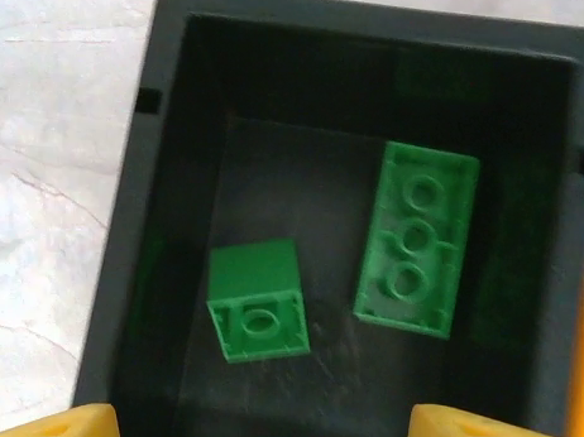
Distance of the surface at (x=135, y=318) from the lens, in m? Just the number. -> 0.130
is the surface at (x=372, y=335) more distant from the lens than the black bin @ (x=154, y=193)
Write 1 for yes and 0 for no. -> 1
Give me the direct distance from the black bin @ (x=154, y=193) to the surface at (x=173, y=119). (in m) Just the number. -> 0.022
Determine whether the surface at (x=420, y=384) or the surface at (x=419, y=13) is closer to the camera. -> surface at (x=419, y=13)
